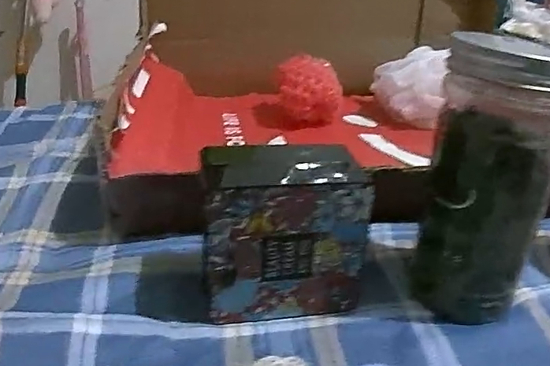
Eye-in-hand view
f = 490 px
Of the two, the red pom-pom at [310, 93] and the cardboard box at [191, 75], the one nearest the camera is the red pom-pom.
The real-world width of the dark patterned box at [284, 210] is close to 66 millimeters.
